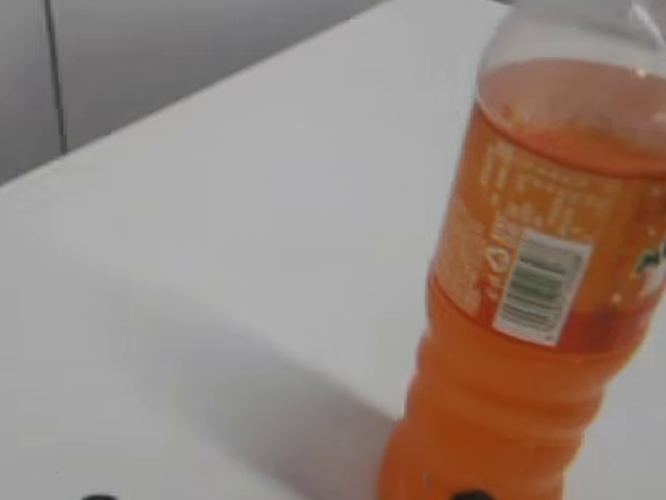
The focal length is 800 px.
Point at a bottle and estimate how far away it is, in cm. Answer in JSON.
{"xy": [580, 160], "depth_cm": 18.0}
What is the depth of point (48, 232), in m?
0.397
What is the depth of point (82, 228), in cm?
40.1
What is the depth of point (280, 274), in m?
0.380
